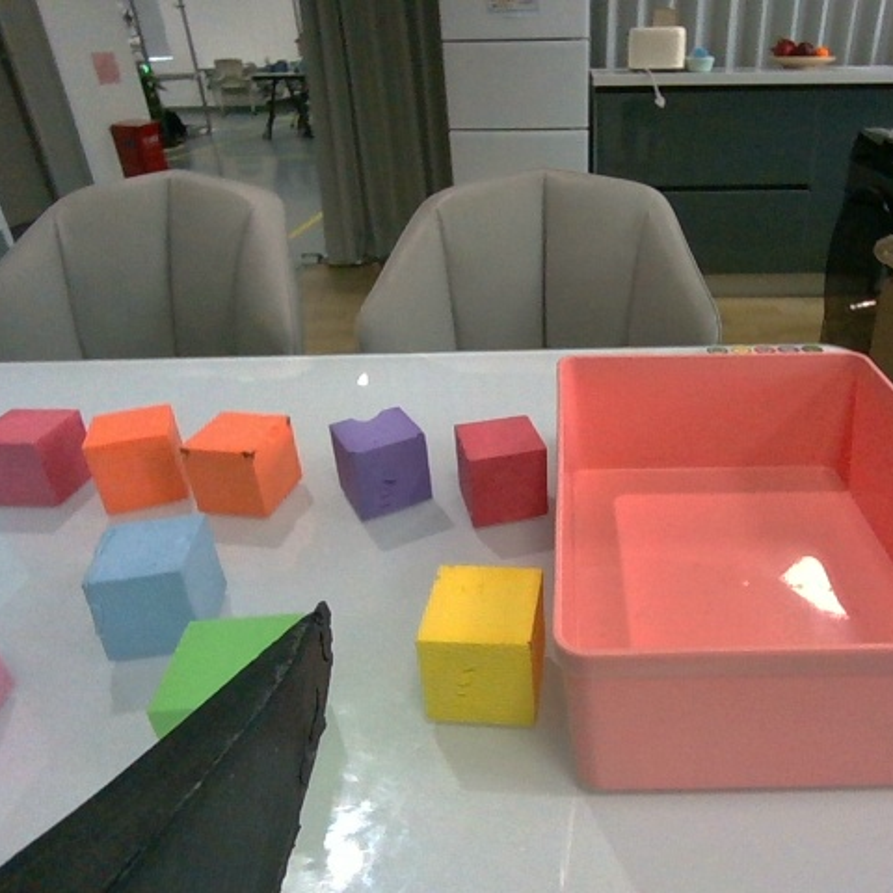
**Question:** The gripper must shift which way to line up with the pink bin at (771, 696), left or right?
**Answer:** Going by the photo, right.

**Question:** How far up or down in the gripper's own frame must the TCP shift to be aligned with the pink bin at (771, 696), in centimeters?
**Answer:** The gripper's vertical error to the pink bin at (771, 696), expressed in its own frame, is 18.6 centimeters down.

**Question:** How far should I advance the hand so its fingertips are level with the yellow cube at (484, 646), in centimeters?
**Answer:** 20.0 centimeters more.

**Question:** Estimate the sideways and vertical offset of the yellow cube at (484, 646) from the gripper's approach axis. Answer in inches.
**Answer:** It's 1.6 inches to the left and 7.9 inches down.

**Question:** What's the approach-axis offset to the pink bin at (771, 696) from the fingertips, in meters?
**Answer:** 0.154 meters forward.

